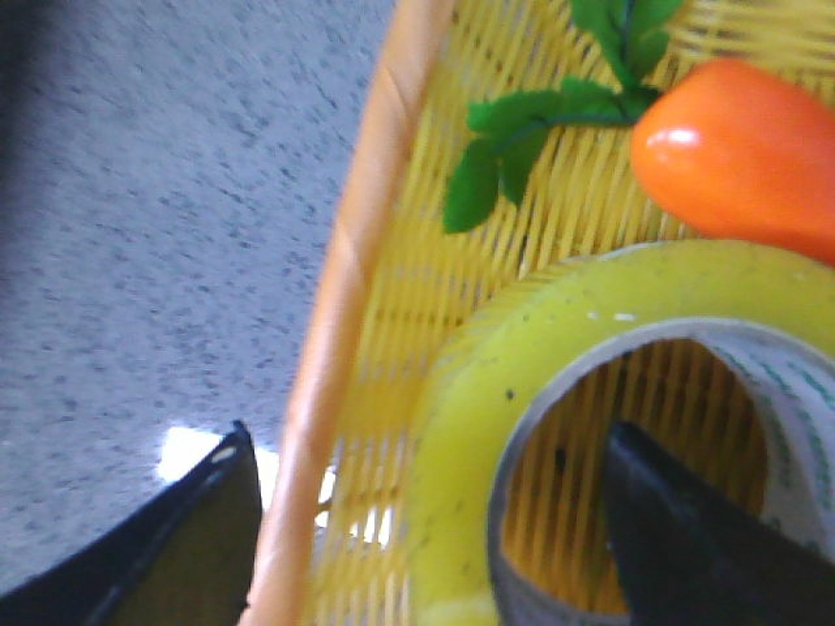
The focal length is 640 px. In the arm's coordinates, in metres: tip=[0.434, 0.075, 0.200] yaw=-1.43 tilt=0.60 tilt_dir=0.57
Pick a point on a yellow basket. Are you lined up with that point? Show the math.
Yellow basket: at (405, 283)
Going straight down, the gripper lands at: (426, 472)
Gap right in the picture ~ -0.013 m
Gap up in the picture ~ 0.042 m
Picture right, in the arm's axes = (cos(yaw), sin(yaw)) = (cos(-1.43), sin(-1.43)) = (0.140, -0.990)
Picture up, in the arm's axes = (-sin(yaw), cos(yaw)) = (0.990, 0.140)
Move = gap right * picture right + gap up * picture up = -0.013 * (0.140, -0.990) + 0.042 * (0.990, 0.140) = (0.040, 0.019) m
New position = tip + move = (0.434, 0.075) + (0.040, 0.019) = (0.474, 0.094) m
Distance to move = sqrt(0.040**2 + 0.019**2) = 0.044 m
Lined up (within 0.02 m)? 0.044 >= 0.02, so no
